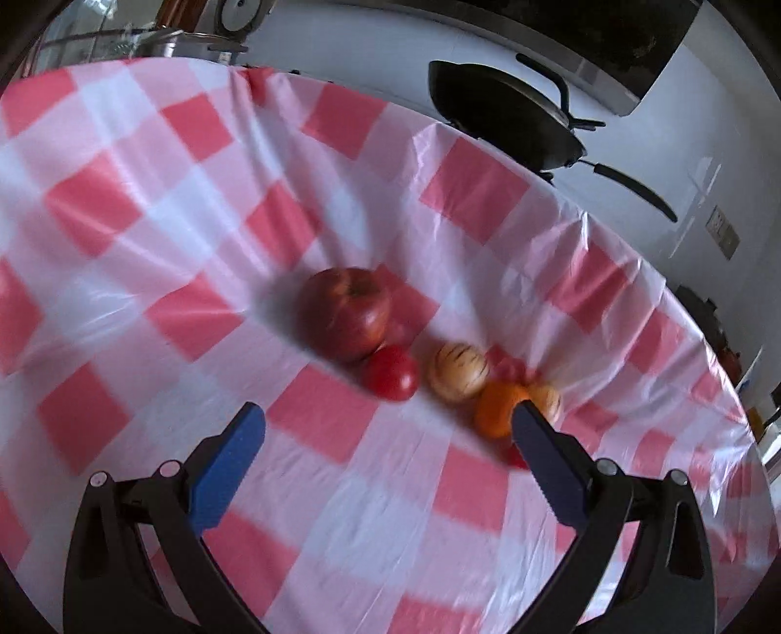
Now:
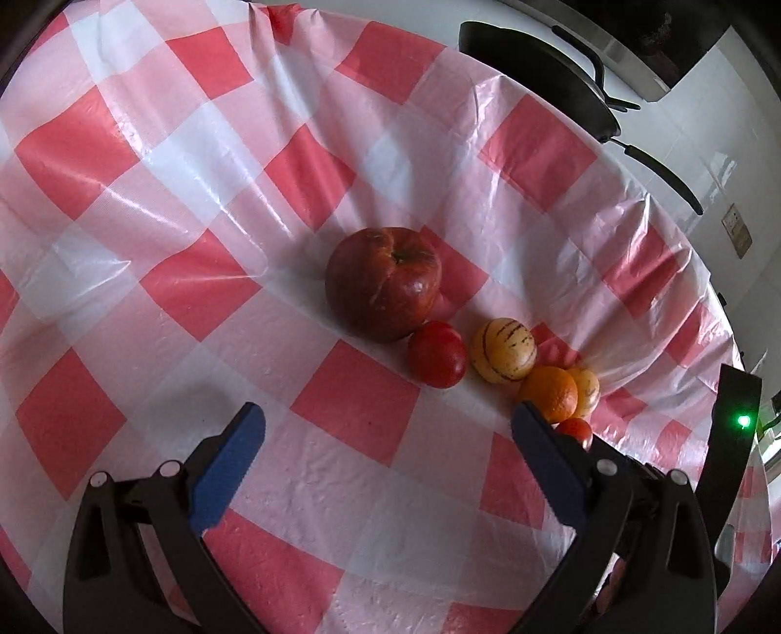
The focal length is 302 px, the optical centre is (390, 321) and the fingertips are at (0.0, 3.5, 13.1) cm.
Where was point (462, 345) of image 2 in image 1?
[411, 366]
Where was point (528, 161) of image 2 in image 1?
[466, 198]
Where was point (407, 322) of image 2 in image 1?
[361, 346]
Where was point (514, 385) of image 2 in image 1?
[470, 401]
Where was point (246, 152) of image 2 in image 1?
[229, 206]
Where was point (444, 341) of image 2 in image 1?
[393, 362]
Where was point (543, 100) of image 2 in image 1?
[476, 140]
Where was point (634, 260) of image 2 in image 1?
[577, 277]
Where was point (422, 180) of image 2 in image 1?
[375, 224]
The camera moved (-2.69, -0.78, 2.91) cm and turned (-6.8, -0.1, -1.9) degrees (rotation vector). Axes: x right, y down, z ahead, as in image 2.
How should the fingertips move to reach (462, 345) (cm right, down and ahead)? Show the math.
Same point in image 1: (411, 366)
Lens distortion: small
Without the rotation = (411, 366) rotated by (6.8, 0.1, 1.9) degrees = (410, 331)
Disparity in x = 410 - 462 = -52 px
Pixels from centre = 410 - 390 = 20 px
Depth = (focal length * move right - pixels from centre * move ahead) / disparity = (302 * (-2.69) - 20 * 2.91) / (-52) = (-812.38 - 58.2) / (-52) = -870.58 / (-52) = 16.7 cm
Right of the camera = (x - centre x) * depth / focal length = (462 - 390) * 16.7 / 302 = 4.0 cm
Down from the camera = (y - centre y) * depth / focal length = (345 - 321) * 16.7 / 302 = 1.3 cm
From the fingertips = (right, down, depth) - fingertips = (4.0, 1.3, 16.7) - (0.0, 3.5, 13.1) = (4.0, -2.2, 3.6) cm
Between the fingers? no
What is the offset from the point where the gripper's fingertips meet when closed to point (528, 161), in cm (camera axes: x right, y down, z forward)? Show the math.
Same point in image 1: (466, 198)
Lens distortion: too large to triangulate
Depth by eye: about 14.5 cm
Right of the camera: about 8.1 cm
Down from the camera: about -9.4 cm
From the fingertips = (right, down, depth) - fingertips = (8.1, -9.4, 14.5) - (0.0, 3.5, 13.1) = (8.1, -12.9, 1.4) cm
Between the fingers? no
